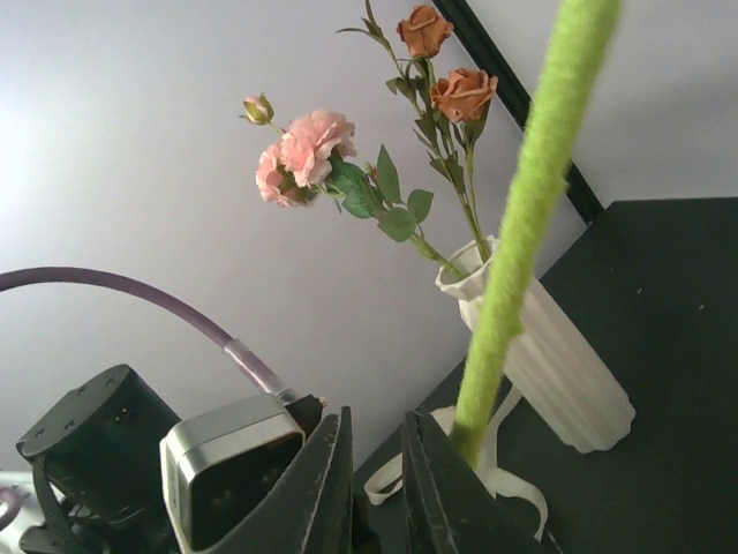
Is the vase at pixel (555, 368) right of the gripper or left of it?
Right

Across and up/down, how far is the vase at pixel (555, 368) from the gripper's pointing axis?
16.6 centimetres right, then 18.1 centimetres down

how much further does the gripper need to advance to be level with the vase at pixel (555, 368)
26.4 centimetres

